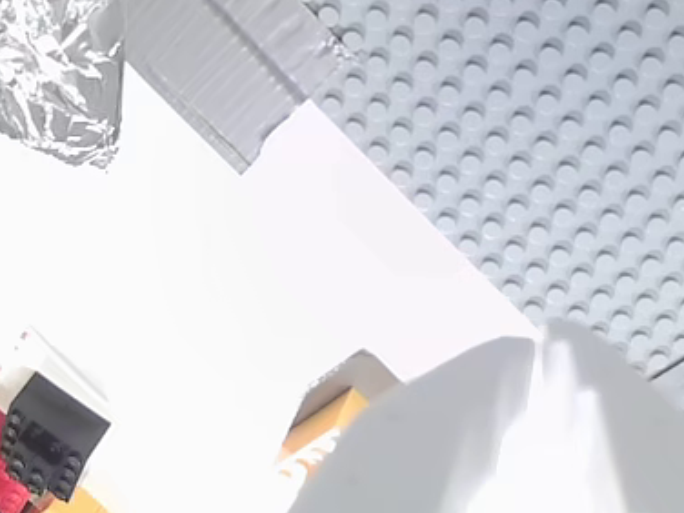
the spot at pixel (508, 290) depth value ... 0.214 meters
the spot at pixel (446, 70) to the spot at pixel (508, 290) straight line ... 0.064 meters
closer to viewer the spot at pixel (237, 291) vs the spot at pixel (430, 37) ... the spot at pixel (430, 37)
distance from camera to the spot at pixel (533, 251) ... 0.204 meters
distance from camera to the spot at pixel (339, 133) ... 0.208 meters
